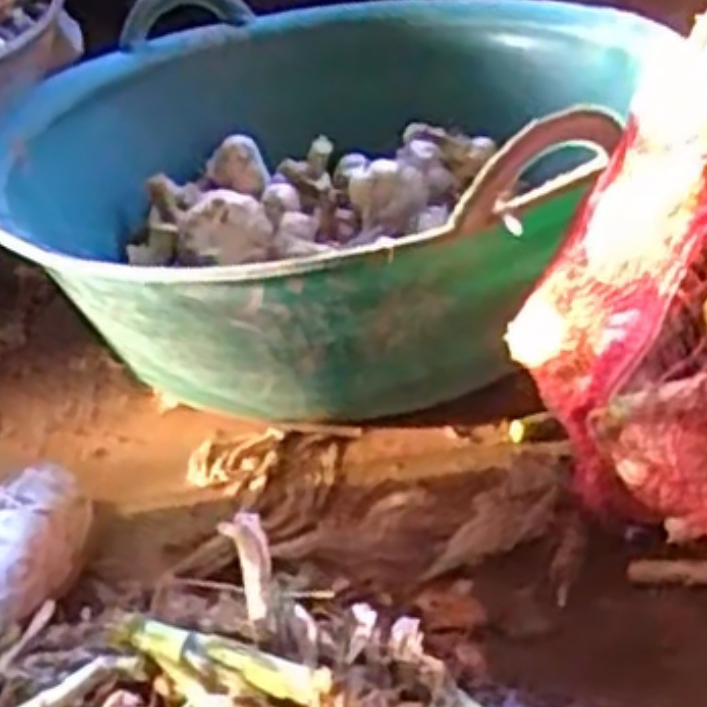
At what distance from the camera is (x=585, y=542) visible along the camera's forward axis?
0.700 meters

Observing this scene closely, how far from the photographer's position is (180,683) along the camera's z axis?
22.89 inches

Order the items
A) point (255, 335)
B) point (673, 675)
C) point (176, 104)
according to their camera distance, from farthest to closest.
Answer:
point (176, 104) > point (255, 335) > point (673, 675)

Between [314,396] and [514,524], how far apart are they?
0.164 metres

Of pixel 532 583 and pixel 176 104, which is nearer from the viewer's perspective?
pixel 532 583

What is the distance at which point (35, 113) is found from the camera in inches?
38.43

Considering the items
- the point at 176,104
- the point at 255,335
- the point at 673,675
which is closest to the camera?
the point at 673,675

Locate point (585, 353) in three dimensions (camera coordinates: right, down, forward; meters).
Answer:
(0.125, 0.000, 0.663)

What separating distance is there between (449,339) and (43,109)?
0.427m

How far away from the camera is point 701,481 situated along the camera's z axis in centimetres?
63.1

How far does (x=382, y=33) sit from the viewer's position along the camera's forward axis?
3.639ft

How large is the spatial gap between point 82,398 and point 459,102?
1.391ft

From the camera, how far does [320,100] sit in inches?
43.59

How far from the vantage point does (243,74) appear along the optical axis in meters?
1.106

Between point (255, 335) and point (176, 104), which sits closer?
point (255, 335)

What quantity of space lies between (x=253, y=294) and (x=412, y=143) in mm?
409

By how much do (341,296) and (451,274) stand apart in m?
0.068

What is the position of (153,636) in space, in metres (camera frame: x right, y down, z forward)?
(-0.099, 0.140, 0.596)

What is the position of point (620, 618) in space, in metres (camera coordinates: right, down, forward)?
(0.145, 0.144, 0.670)

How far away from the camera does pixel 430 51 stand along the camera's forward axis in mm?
1098

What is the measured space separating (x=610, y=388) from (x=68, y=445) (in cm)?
41.2

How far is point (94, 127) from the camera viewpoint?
3.363 feet
